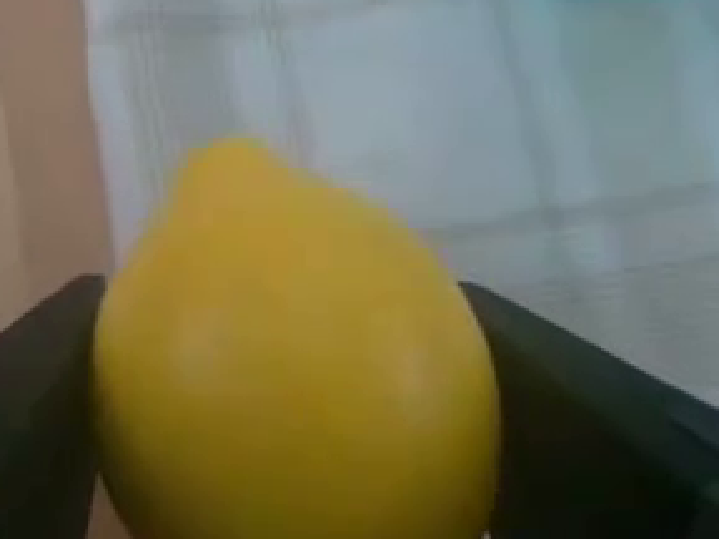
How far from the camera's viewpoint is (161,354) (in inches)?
3.12

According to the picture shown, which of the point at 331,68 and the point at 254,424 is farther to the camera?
the point at 331,68

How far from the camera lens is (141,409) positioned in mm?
79

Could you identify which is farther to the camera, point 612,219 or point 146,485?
point 612,219

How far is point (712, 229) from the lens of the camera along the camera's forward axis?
144 millimetres

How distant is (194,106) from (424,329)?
6.4 cm

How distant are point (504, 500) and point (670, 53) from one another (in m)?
0.088

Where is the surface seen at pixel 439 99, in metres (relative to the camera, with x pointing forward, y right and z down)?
(0.139, 0.013, -0.029)

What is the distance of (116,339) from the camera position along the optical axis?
8.3cm

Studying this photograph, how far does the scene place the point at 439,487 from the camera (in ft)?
0.257

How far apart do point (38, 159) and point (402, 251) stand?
75mm

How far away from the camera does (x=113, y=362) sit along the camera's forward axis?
83 mm

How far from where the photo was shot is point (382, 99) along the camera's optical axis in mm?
137

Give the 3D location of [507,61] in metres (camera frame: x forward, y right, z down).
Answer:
(0.142, 0.024, -0.035)

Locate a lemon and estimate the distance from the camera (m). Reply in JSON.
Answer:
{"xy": [299, 424], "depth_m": 0.075}

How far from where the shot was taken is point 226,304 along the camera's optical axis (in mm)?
79

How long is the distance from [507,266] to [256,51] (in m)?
0.054
